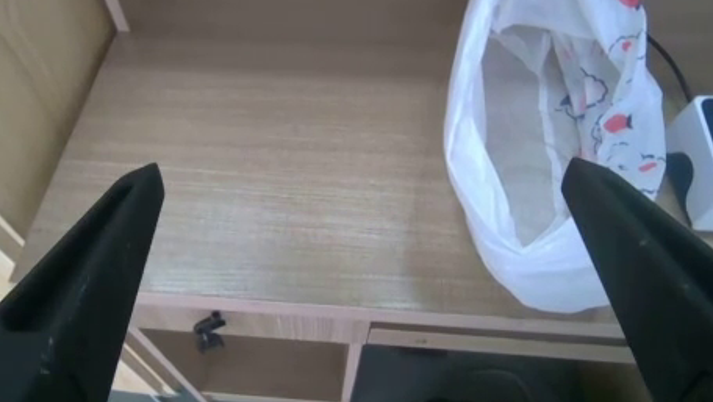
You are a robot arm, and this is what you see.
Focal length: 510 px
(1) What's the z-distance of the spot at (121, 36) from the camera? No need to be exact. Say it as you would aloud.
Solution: sixty centimetres
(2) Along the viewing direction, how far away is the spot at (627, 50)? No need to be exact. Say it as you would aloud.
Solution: fifty-two centimetres
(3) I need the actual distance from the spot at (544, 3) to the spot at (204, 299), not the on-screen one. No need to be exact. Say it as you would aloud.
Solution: forty-five centimetres
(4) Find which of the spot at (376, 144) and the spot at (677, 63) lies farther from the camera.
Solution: the spot at (677, 63)
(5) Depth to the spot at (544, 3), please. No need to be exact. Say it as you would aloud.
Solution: fifty-six centimetres
